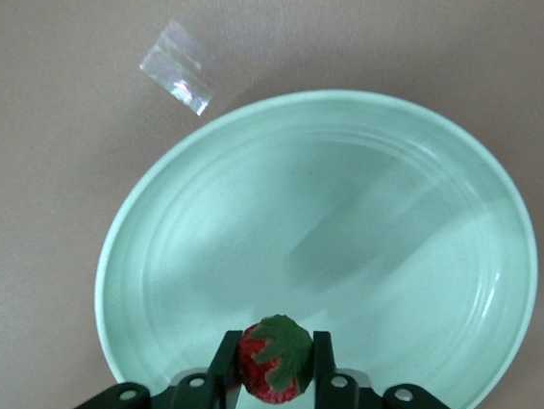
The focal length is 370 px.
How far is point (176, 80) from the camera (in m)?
0.153
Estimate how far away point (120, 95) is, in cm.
15.3
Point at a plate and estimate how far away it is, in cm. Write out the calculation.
Position in the image: (182, 218)
Opposite edges: (108, 230), (537, 263)
Size in the image = √((537 − 108)² + (263 − 230)²) = 430 px
Real size ≈ 18.3 cm
Depth = focal length × real size / size in the image = 370 × 18.3 / 430 = 15.7 cm
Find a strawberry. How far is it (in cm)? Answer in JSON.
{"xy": [274, 360], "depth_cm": 13.2}
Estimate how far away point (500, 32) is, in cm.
15.8
